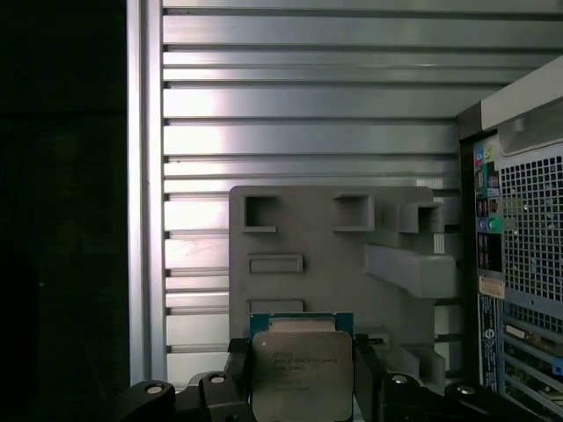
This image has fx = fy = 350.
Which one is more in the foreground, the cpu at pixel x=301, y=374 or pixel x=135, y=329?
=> the cpu at pixel x=301, y=374
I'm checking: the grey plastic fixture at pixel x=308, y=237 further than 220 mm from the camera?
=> yes
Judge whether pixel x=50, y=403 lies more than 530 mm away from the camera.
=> yes
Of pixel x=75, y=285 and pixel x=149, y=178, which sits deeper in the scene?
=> pixel x=75, y=285
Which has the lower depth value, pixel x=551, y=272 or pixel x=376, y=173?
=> pixel x=551, y=272
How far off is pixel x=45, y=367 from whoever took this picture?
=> 1137 mm
